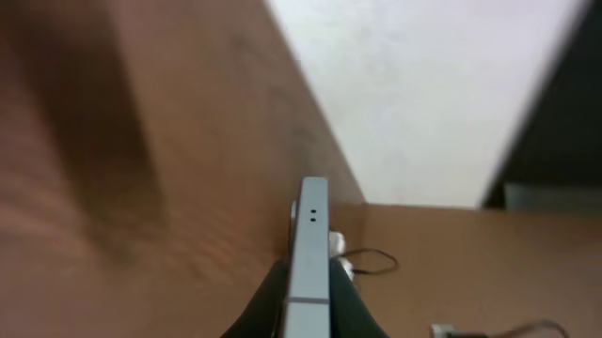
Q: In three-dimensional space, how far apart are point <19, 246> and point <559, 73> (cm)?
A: 65.3cm
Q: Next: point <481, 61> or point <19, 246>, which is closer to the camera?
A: point <19, 246>
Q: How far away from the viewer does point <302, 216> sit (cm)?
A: 9.9cm
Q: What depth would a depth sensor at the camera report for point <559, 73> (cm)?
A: 46.4cm
